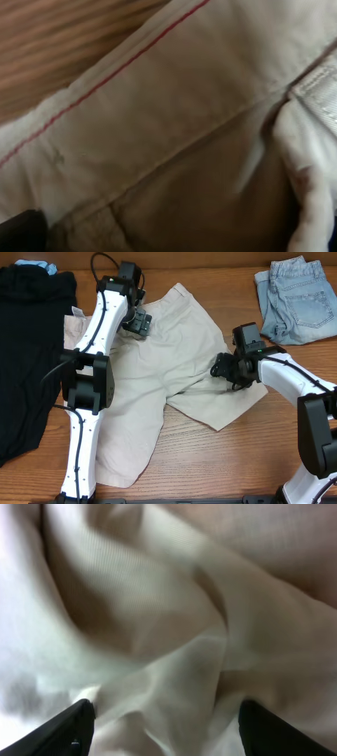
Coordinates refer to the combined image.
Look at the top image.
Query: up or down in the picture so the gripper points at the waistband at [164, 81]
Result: up
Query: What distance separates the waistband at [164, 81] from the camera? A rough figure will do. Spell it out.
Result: nine centimetres
